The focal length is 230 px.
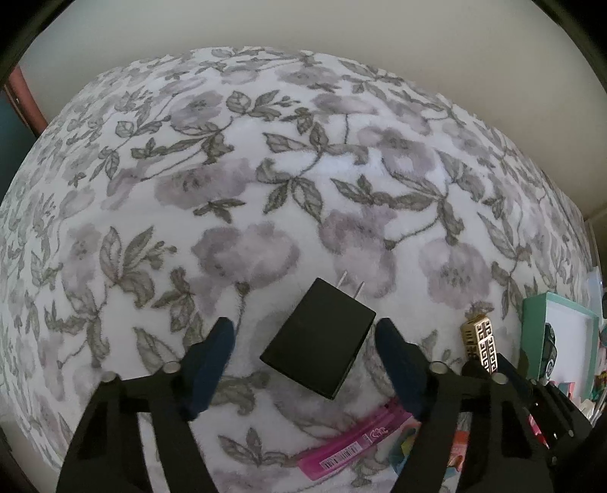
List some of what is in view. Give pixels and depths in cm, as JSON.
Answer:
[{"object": "pink pen", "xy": [353, 444], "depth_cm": 10.3}, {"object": "black charger plug", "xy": [319, 341], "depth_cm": 10.6}, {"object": "bar", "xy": [478, 341], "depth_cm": 12.0}]

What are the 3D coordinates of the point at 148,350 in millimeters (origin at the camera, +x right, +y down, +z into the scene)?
(-100, 58, 120)

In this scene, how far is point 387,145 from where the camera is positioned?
17.3cm

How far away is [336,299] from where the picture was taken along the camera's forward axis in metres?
0.114

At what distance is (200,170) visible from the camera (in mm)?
150

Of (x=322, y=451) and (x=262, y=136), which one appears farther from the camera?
(x=262, y=136)

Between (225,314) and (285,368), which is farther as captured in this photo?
(225,314)

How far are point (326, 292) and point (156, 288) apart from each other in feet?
0.363

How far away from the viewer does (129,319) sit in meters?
0.124

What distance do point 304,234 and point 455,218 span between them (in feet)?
0.426

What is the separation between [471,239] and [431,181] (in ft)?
0.200

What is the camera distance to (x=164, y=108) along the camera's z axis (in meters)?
0.191

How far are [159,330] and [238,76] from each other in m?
0.285

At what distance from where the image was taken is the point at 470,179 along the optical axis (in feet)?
0.554

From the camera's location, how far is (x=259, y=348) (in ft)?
0.419

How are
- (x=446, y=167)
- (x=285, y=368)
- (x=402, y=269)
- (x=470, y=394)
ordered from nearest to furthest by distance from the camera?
(x=470, y=394) → (x=285, y=368) → (x=402, y=269) → (x=446, y=167)

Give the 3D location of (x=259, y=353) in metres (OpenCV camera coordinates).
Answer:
(-0.025, 0.054, 0.127)

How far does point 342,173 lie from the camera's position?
0.167 m
